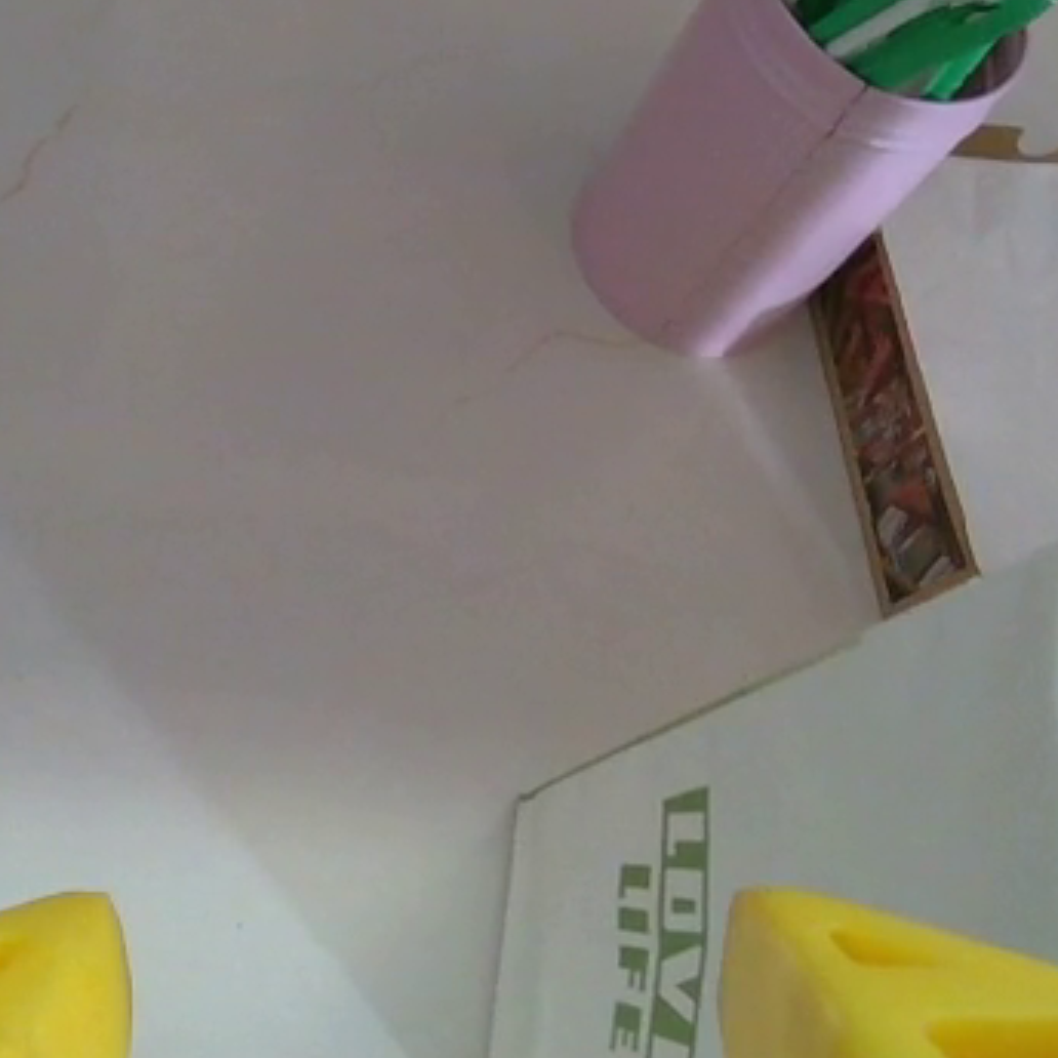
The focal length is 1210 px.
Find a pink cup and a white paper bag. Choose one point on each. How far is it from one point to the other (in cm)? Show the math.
Pink cup: pixel (755, 167), depth ≈ 41.3 cm
White paper bag: pixel (1013, 767), depth ≈ 17.2 cm
Difference across the image ≈ 15.6 cm
Depth difference = 41.3 − 17.2 = 24.1 cm
Distance = √(difference across the image² + depth difference²) = √(15.6² + 24.1²) = 28.7 cm
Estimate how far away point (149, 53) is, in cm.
49.9
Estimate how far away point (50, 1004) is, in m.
0.076
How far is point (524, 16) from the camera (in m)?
0.563
